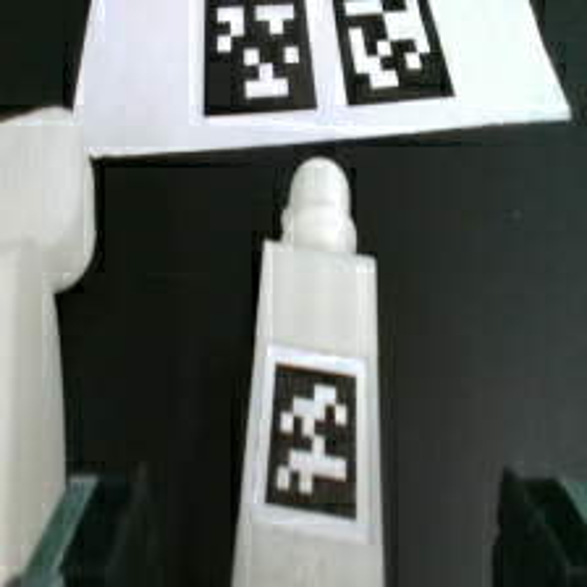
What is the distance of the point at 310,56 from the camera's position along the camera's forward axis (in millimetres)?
189

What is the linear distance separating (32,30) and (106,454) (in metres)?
0.133

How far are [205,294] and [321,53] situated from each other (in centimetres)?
8.9

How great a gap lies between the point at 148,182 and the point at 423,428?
11.3cm

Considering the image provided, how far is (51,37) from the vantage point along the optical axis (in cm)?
18.9

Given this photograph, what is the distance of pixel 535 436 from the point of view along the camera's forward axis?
130 mm

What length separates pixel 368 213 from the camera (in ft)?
0.520

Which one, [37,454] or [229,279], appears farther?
[229,279]

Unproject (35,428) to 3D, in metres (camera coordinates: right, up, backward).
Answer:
(-0.065, -0.019, -0.103)

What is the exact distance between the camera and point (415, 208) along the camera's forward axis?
0.525ft

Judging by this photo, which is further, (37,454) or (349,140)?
(349,140)

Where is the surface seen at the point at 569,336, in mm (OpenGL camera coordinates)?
(94, -9, -143)

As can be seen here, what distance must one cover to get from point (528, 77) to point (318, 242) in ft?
0.427

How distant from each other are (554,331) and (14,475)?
160 millimetres

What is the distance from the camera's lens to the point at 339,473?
89 millimetres

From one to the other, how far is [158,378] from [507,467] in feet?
0.358

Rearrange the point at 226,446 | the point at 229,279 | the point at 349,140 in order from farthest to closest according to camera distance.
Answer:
the point at 349,140 > the point at 229,279 > the point at 226,446

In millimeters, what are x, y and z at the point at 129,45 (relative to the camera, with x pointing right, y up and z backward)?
(-76, 62, -188)

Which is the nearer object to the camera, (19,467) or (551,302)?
(19,467)

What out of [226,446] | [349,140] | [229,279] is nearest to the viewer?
[226,446]

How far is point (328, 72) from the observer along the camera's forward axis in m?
0.186

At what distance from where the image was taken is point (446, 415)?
131mm

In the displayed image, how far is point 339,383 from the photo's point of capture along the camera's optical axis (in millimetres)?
97
